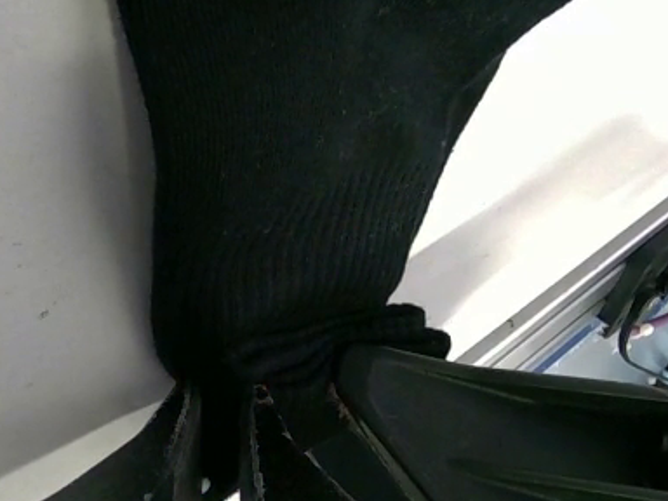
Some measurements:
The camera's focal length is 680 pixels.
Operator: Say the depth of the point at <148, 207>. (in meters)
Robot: 0.112 m.
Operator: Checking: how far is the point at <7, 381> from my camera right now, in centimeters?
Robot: 11.0 cm.
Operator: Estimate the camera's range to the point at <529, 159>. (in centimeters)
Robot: 21.1 cm.
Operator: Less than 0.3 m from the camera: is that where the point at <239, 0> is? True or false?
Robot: True.
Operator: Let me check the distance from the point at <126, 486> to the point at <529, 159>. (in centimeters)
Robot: 16.3 cm.
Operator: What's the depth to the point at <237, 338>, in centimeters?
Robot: 14.2 cm.
